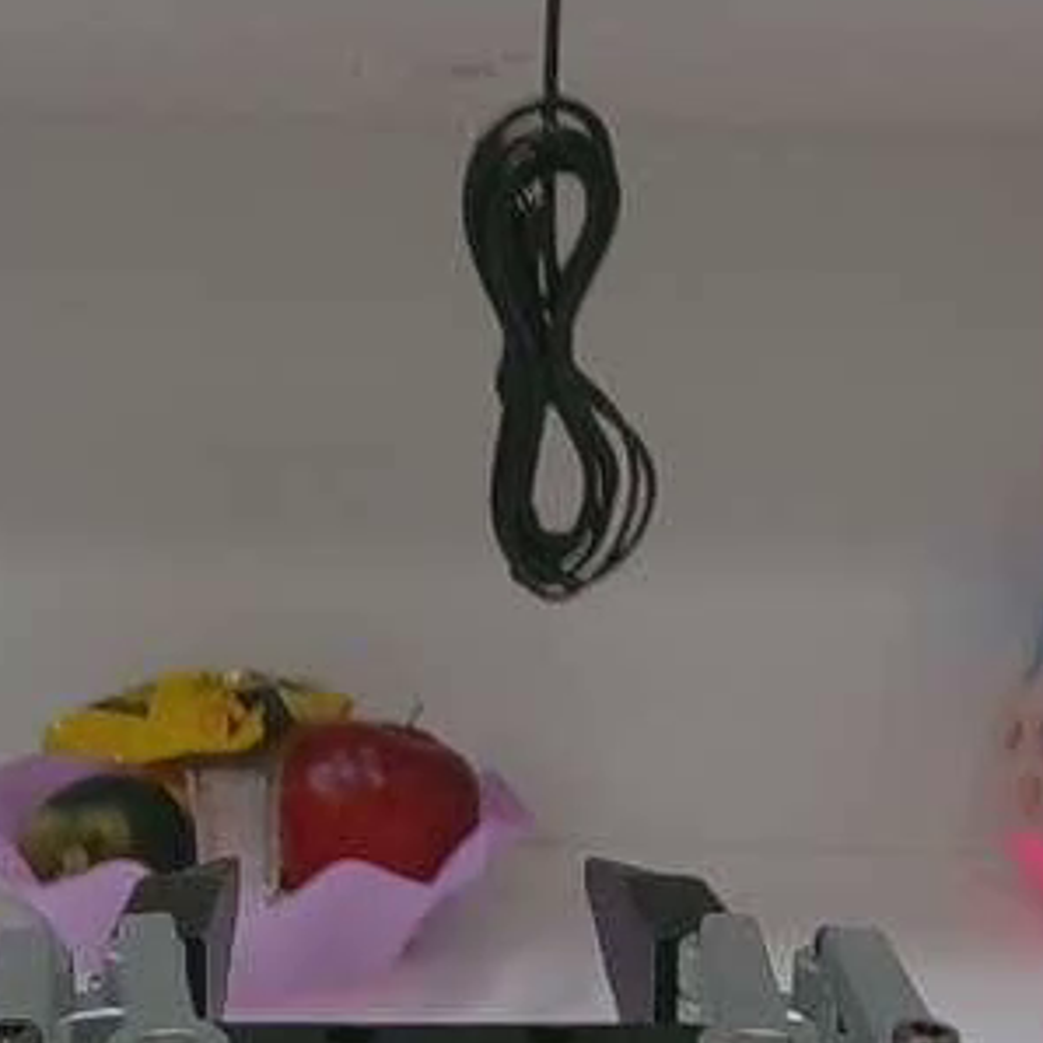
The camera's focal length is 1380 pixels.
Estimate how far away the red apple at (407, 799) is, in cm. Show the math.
Physical size ~ 7.8 cm
Endpoints: (274, 809), (480, 794)
Size in the image = sqrt((480 - 274)**2 + (809 - 794)**2) = 207 px
Depth = focal length * physical size / size in the image = 1380 * 7.8 / 207 = 52.0 cm
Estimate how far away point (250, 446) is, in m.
0.62
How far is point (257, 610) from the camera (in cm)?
63.7
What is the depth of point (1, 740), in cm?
65.1
